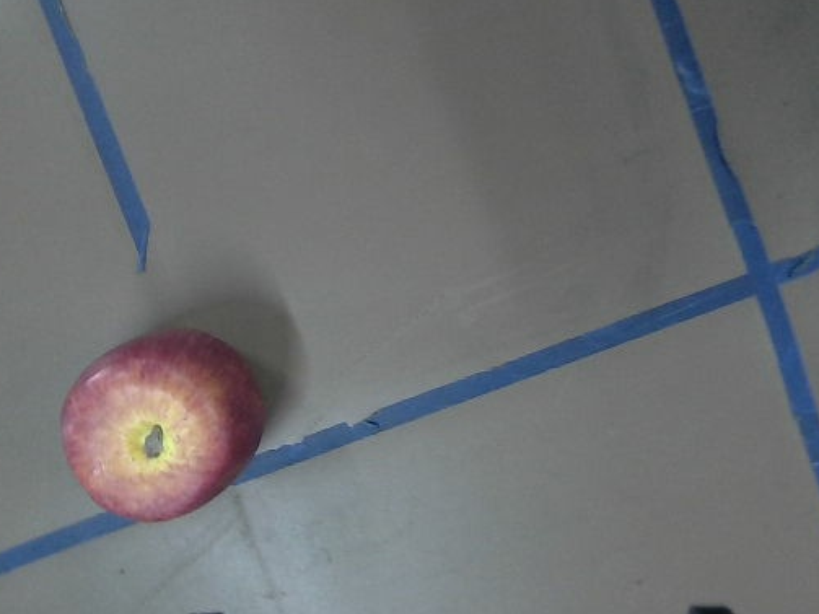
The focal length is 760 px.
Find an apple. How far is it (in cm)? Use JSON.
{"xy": [162, 419], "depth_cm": 27.5}
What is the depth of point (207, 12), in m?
0.320
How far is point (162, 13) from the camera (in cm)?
32.0
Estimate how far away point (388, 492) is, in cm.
33.9
